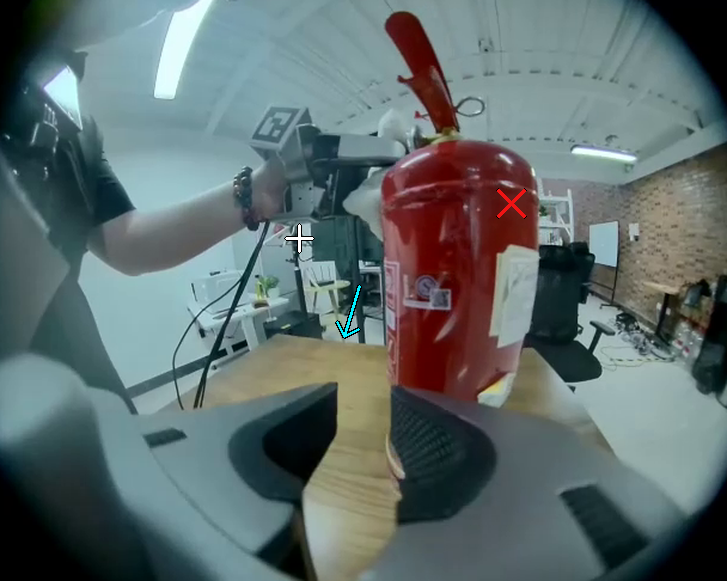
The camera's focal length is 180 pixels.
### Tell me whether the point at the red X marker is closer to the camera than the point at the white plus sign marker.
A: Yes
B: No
A

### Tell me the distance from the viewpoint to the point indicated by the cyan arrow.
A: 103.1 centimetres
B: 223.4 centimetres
B

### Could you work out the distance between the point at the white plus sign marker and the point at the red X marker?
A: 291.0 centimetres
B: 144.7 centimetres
B

